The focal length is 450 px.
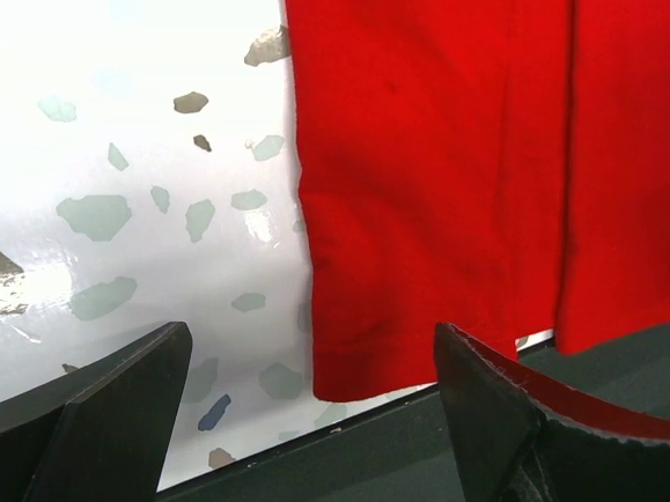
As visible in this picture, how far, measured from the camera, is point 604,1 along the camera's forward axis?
178 millimetres

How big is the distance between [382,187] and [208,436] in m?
0.111

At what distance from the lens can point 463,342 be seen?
0.393 ft

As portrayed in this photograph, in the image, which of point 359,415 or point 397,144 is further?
point 359,415

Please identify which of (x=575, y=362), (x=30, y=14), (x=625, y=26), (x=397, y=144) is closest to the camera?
(x=30, y=14)

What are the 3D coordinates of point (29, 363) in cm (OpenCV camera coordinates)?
(-9.6, 3.5, 14.0)

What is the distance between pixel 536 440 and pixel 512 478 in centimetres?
1.5

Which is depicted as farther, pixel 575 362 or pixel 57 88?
pixel 575 362

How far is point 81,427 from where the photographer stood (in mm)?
83

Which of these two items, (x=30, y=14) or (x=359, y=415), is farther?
(x=359, y=415)

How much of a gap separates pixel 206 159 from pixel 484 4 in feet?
0.373

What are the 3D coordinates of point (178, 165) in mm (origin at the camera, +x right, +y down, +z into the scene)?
(-49, -27, 142)

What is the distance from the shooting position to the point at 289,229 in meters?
0.158

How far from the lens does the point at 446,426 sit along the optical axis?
0.648 feet

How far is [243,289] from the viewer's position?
0.516 feet

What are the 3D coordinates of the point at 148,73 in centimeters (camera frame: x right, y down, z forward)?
(-5.5, -5.3, 13.3)

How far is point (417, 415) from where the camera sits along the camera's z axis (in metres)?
0.192

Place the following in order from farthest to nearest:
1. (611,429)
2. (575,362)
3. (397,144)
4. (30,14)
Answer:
(575,362) > (397,144) > (30,14) > (611,429)

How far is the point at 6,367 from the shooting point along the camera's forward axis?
13.8cm

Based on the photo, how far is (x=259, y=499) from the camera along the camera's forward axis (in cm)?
17.5

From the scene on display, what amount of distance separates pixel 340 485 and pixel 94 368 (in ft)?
0.410

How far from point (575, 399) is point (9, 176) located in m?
0.153

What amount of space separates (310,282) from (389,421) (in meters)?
0.072
